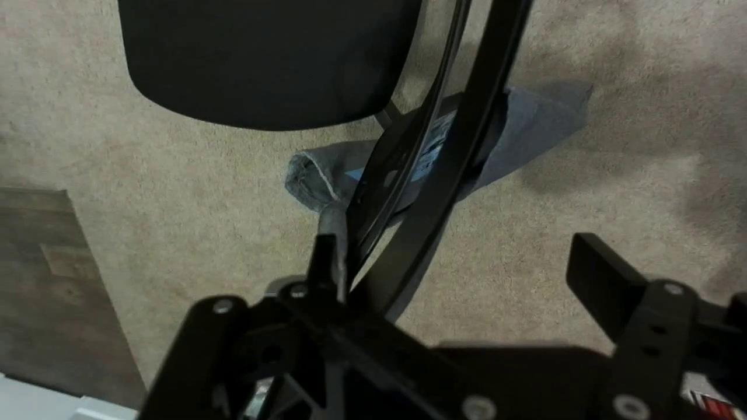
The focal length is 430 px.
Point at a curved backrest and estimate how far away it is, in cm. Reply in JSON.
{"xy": [265, 65], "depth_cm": 59.6}
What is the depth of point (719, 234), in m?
0.909
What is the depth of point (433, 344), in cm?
128.9
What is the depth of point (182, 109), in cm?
67.3
